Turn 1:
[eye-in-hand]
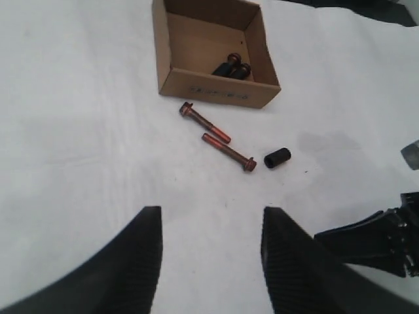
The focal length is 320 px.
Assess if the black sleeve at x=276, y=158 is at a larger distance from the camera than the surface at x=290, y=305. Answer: yep
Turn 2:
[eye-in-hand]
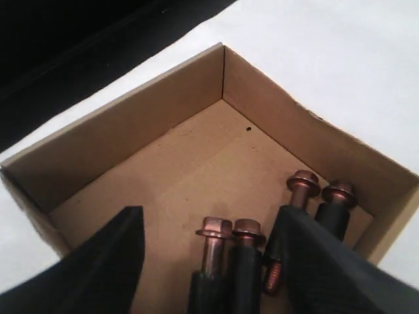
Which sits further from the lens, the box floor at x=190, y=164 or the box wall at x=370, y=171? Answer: the box floor
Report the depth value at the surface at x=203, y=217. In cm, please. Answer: ~19.9 cm
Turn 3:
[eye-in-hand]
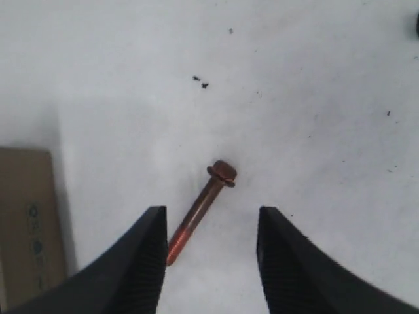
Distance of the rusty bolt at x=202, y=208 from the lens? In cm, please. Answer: ~20.8 cm
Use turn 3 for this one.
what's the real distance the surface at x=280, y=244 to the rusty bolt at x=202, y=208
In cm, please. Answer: ~12.2 cm
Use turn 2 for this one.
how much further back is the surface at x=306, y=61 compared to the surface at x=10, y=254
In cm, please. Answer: ~10.8 cm
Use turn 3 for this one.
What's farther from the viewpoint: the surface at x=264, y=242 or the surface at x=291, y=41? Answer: the surface at x=291, y=41
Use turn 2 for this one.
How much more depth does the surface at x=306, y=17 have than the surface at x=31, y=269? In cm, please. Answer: ~15.3 cm
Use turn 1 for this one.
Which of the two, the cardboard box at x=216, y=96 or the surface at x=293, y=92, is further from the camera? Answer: the surface at x=293, y=92
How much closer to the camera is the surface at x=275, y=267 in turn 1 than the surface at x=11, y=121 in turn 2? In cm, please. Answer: 14.7 cm
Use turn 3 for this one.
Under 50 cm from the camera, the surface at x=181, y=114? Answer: yep
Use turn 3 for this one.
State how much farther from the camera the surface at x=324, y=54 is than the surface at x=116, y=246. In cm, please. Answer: ~11.9 cm
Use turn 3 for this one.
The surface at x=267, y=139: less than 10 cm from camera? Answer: nope
